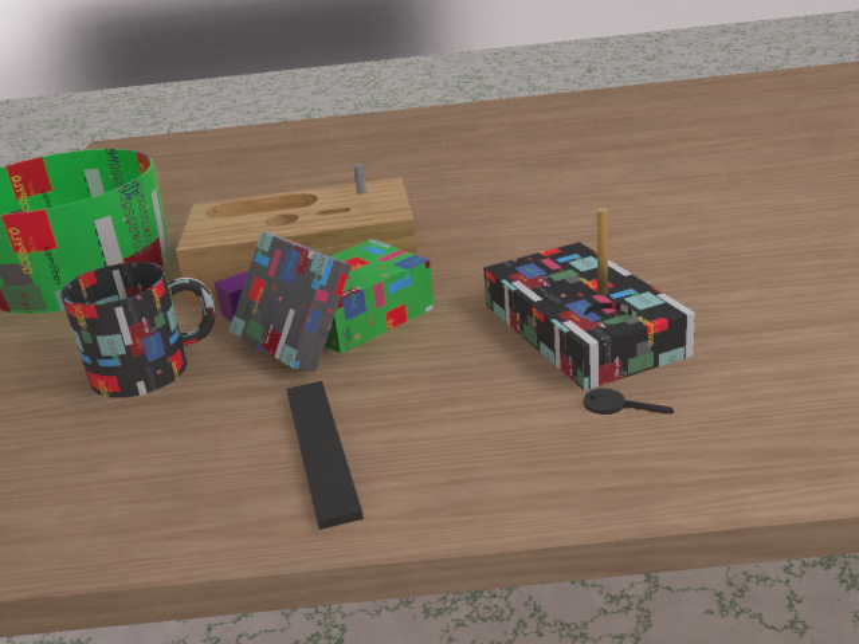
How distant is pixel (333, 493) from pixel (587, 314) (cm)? about 24 cm
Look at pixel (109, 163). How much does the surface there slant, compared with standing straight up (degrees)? about 1°
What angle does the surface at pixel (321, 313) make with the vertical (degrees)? about 0°
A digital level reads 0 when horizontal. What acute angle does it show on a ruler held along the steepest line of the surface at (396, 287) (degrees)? about 90°
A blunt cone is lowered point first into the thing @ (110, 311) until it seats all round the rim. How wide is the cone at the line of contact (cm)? about 7 cm
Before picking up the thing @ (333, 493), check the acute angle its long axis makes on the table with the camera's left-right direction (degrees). about 75°
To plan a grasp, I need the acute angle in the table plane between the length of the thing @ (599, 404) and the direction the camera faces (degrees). about 72°
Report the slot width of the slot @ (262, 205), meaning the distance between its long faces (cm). about 4 cm
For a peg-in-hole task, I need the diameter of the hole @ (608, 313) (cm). about 3 cm
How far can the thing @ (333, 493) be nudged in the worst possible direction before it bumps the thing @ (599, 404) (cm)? about 16 cm
